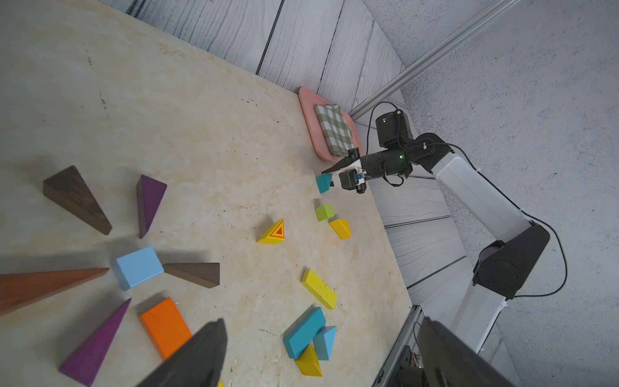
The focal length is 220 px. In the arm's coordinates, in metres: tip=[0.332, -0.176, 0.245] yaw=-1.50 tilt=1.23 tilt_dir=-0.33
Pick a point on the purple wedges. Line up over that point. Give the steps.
Purple wedges: pixel (149, 201)
Going straight down, the gripper lands at: (158, 346)
Offset right in the picture ≈ -0.058 m
Offset up in the picture ≈ 0.126 m
Picture right, in the arm's axes = (cos(yaw), sin(yaw)) = (cos(-1.50), sin(-1.50)) = (0.071, -0.997)
Picture up, in the arm's axes = (-sin(yaw), cos(yaw)) = (0.997, 0.071)
Move = offset right × picture right + offset up × picture up = -0.058 × (0.071, -0.997) + 0.126 × (0.997, 0.071) = (0.122, 0.067) m
New position = tip + move = (0.332, -0.176) + (0.122, 0.067) = (0.454, -0.109) m
Length of the move = √(0.122² + 0.067²) = 0.139 m
Already lined up (within 0.02 m)? 0.139 ≥ 0.02, so no
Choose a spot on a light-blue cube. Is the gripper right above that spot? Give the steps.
Light-blue cube: pixel (137, 267)
Going straight down, the gripper lands at: (158, 346)
Offset right in the picture ≈ -0.045 m
Offset up in the picture ≈ 0.060 m
Picture right, in the arm's axes = (cos(yaw), sin(yaw)) = (cos(-1.50), sin(-1.50)) = (0.071, -0.997)
Picture up, in the arm's axes = (-sin(yaw), cos(yaw)) = (0.997, 0.071)
Move = offset right × picture right + offset up × picture up = -0.045 × (0.071, -0.997) + 0.060 × (0.997, 0.071) = (0.057, 0.049) m
New position = tip + move = (0.332, -0.176) + (0.057, 0.049) = (0.389, -0.127) m
Length of the move = √(0.057² + 0.049²) = 0.075 m
Lined up (within 0.02 m)? 0.075 ≥ 0.02, so no
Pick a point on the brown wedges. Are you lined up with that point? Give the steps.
Brown wedges: pixel (75, 197)
Going straight down, the gripper lands at: (158, 346)
Offset right in the picture ≈ -0.109 m
Offset up in the picture ≈ 0.105 m
Picture right, in the arm's axes = (cos(yaw), sin(yaw)) = (cos(-1.50), sin(-1.50)) = (0.071, -0.997)
Picture up, in the arm's axes = (-sin(yaw), cos(yaw)) = (0.997, 0.071)
Move = offset right × picture right + offset up × picture up = -0.109 × (0.071, -0.997) + 0.105 × (0.997, 0.071) = (0.097, 0.116) m
New position = tip + move = (0.332, -0.176) + (0.097, 0.116) = (0.429, -0.060) m
Length of the move = √(0.097² + 0.116²) = 0.151 m
Lined up (within 0.02 m)? 0.151 ≥ 0.02, so no
